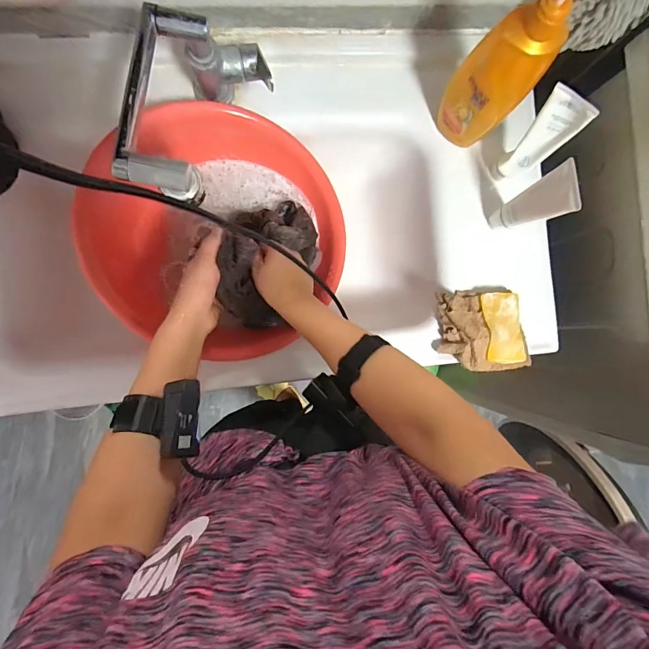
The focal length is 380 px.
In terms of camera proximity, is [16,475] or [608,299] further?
[16,475]

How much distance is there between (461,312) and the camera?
1.841 feet

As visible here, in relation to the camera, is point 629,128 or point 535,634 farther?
point 629,128

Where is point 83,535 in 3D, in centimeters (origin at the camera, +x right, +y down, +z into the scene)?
(-19.1, 16.7, 29.7)

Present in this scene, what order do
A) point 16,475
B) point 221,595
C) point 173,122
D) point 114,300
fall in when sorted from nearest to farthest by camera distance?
point 221,595 < point 114,300 < point 173,122 < point 16,475

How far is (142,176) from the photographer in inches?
14.58

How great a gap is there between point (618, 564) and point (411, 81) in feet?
2.034

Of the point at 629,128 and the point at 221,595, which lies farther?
the point at 629,128

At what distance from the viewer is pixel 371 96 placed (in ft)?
1.889

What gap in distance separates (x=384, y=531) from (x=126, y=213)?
1.802 feet

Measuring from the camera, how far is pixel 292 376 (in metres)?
0.562

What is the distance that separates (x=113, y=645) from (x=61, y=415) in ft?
3.978

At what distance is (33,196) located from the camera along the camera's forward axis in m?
0.541

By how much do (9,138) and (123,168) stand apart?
0.312 metres

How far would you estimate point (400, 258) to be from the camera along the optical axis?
0.647 meters

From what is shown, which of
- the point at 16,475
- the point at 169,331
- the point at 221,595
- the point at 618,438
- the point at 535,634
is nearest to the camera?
the point at 535,634

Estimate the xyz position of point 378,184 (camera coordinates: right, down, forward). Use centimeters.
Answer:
(9.1, -23.7, 63.4)

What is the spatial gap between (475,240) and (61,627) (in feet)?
2.048

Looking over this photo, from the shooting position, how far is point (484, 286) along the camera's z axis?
593 millimetres

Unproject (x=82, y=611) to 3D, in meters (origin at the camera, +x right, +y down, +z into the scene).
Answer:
(-0.156, 0.186, 0.243)

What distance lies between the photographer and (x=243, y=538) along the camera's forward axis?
0.898 ft

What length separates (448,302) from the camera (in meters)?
0.565

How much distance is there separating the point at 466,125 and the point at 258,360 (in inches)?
17.90
